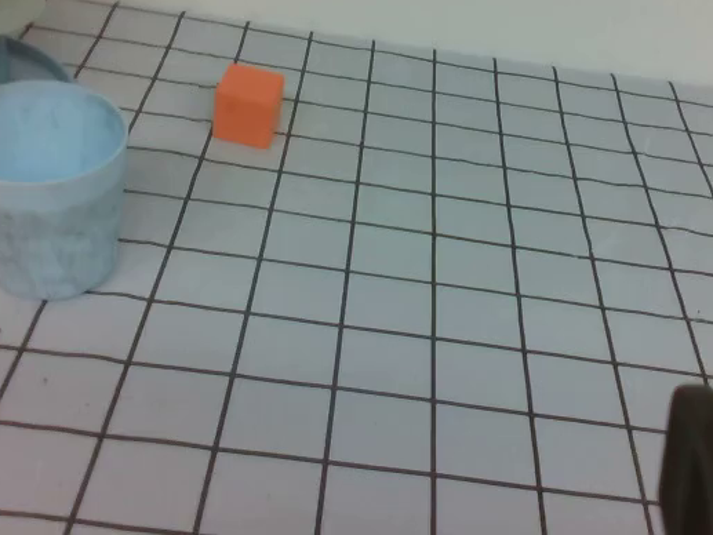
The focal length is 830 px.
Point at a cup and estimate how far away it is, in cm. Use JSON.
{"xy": [43, 206], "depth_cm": 31.6}
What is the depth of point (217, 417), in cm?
32.2
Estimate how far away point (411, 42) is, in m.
0.55
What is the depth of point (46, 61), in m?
0.46
